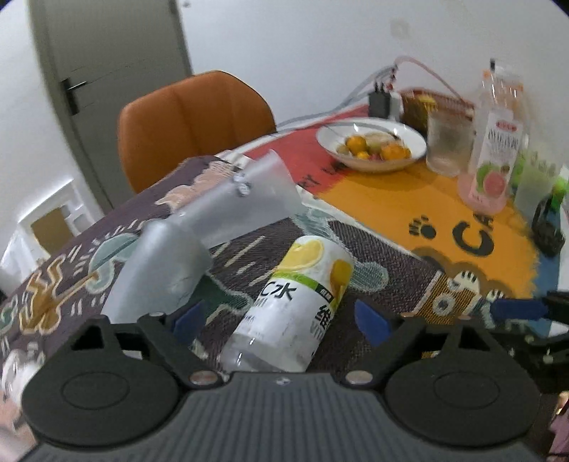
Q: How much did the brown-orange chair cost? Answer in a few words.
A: Can't tell from the photo
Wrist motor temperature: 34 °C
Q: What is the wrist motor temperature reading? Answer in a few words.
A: 34 °C
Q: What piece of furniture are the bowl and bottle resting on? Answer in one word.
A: Table
Q: Is the grey door @ (106, 71) in excess of 80cm from the lens? Write 1 for yes and 0 for no.
A: 1
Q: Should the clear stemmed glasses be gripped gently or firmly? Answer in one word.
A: Gently
